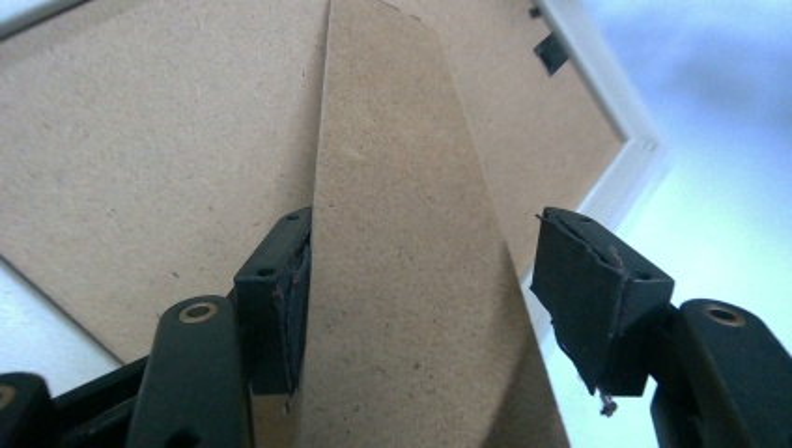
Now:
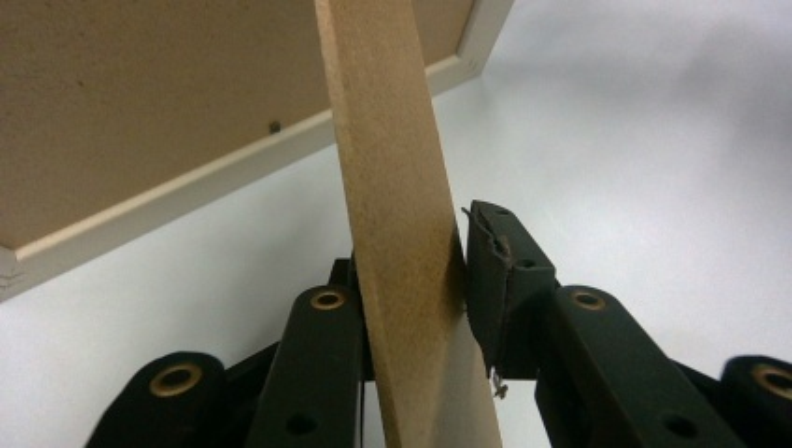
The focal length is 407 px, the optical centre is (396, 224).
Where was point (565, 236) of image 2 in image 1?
hidden
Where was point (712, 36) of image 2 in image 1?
[716, 44]
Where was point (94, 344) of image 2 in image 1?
hidden
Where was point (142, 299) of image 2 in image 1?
hidden
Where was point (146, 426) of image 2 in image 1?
on the gripper
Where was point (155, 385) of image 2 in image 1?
on the gripper
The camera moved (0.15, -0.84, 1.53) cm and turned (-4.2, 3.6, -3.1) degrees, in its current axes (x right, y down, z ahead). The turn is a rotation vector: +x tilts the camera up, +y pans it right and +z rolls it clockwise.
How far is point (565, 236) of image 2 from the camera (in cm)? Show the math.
In image 1: hidden, so can't triangulate
Depth by eye ≈ 18.8 cm
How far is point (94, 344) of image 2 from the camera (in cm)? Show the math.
In image 1: hidden, so can't triangulate
Depth by eye ≈ 15.8 cm
